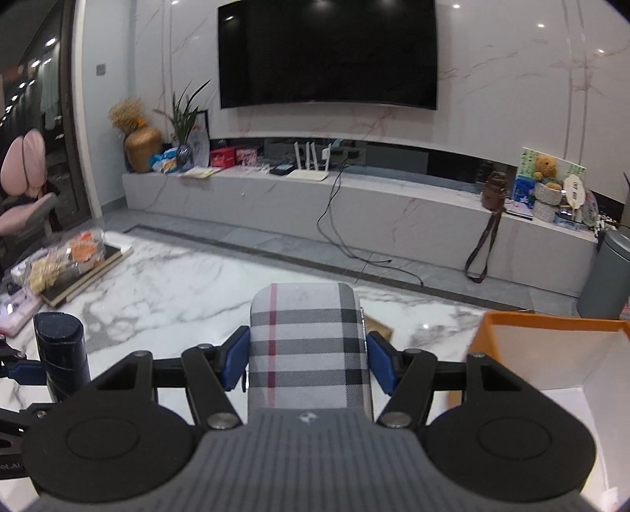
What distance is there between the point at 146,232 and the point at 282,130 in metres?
1.056

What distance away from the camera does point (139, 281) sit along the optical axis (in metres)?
0.474

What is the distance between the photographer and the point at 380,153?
4.596 feet

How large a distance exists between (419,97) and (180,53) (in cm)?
160.3

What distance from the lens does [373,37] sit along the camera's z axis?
39.57 inches

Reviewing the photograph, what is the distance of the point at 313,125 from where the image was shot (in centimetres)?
144.9

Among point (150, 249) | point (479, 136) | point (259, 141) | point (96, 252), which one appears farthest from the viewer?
point (259, 141)

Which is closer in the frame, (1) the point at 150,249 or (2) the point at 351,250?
(1) the point at 150,249

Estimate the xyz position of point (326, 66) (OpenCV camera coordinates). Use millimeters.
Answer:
(75, -935, 1162)

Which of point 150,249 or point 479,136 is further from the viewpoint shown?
point 479,136

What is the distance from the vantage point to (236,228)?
1650 mm

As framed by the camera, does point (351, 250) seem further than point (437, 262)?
Yes

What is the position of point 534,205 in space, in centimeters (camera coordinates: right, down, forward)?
(103.7, -27.5, 105.8)

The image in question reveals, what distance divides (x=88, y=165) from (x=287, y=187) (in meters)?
1.780

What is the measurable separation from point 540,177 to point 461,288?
649mm

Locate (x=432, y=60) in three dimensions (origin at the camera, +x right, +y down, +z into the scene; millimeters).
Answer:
(525, -876, 959)

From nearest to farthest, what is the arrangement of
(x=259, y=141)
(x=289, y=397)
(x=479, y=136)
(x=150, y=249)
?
(x=289, y=397), (x=150, y=249), (x=479, y=136), (x=259, y=141)

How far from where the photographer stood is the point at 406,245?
1284 millimetres

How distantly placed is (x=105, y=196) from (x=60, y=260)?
6.906 feet

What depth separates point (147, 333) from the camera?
1.189 feet

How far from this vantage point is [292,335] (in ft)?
0.411

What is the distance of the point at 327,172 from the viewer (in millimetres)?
1435

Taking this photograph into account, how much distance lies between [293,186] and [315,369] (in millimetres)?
1341
